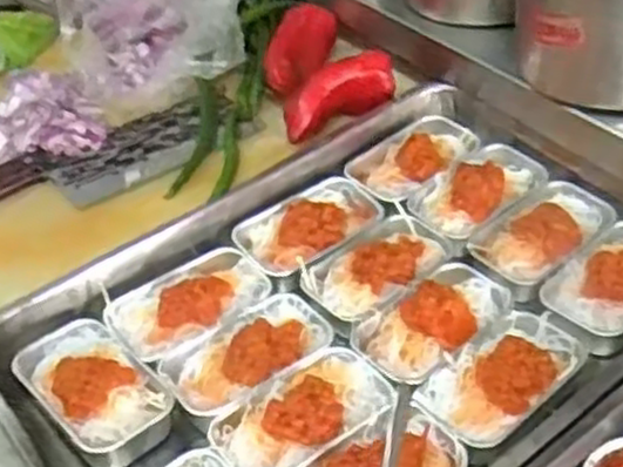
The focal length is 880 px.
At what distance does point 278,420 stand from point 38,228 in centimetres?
31.5

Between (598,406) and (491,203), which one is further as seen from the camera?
(491,203)

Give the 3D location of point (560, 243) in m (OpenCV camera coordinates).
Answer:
(0.191, 0.008, 0.673)

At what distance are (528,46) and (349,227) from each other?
0.708 feet

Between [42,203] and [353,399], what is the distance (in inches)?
13.94

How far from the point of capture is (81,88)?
34.57 inches

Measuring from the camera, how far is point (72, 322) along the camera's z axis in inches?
25.87

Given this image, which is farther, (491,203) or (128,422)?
(491,203)

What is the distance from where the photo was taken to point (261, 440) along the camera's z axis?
22.40 inches

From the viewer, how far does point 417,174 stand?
0.74 m

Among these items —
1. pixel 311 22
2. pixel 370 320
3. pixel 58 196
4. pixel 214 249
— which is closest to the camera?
pixel 370 320

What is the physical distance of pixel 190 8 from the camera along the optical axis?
903 millimetres

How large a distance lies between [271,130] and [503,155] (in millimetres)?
219

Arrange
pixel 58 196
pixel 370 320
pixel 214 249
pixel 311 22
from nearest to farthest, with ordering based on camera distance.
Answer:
pixel 370 320 → pixel 214 249 → pixel 58 196 → pixel 311 22

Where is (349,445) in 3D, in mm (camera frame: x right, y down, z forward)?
(24, 133, 555)

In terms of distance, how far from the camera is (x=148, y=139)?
0.83m

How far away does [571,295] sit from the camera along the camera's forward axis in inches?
25.61

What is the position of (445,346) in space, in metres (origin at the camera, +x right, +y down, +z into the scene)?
(0.093, 0.079, 0.611)

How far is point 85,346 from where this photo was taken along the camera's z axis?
645 millimetres

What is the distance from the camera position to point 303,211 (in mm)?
721

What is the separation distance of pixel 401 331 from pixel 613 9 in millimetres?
301

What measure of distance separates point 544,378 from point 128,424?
276 millimetres

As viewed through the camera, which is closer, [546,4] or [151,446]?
[151,446]
